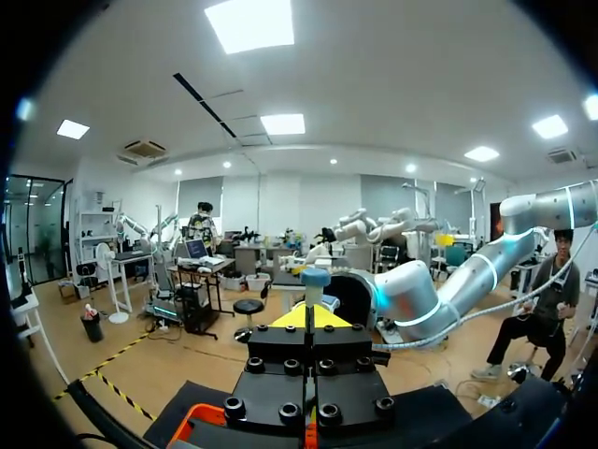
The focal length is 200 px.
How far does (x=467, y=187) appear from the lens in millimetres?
4834

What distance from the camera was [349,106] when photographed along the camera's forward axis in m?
2.063

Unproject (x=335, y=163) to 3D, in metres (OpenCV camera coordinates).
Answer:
(0.601, -1.545, 4.102)

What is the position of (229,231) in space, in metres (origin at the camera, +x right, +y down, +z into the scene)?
(-1.796, -0.062, 4.274)

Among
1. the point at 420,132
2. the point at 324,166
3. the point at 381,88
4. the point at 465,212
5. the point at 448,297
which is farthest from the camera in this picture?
the point at 465,212

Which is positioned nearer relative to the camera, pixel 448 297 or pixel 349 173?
pixel 448 297

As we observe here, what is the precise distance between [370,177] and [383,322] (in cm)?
359.9

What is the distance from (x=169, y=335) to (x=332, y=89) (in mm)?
3190

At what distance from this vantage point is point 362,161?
154.05 inches

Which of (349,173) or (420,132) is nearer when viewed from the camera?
(420,132)

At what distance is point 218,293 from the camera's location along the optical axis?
226.5 centimetres

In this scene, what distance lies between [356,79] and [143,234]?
2926 mm

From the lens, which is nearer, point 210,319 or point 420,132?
point 210,319

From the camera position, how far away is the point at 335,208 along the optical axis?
14.098 ft

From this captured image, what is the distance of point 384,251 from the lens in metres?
3.435

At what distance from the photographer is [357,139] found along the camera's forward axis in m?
3.079

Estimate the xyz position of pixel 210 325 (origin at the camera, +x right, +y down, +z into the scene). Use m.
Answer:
(-1.141, 1.062, 1.946)

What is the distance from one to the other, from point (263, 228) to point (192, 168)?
7.316ft

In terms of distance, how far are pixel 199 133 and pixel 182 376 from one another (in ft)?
10.410

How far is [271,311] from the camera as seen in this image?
2498 mm

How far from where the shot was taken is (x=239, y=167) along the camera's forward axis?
164.93 inches

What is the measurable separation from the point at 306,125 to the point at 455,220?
496.6 centimetres

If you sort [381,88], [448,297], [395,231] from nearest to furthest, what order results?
[448,297] → [395,231] → [381,88]
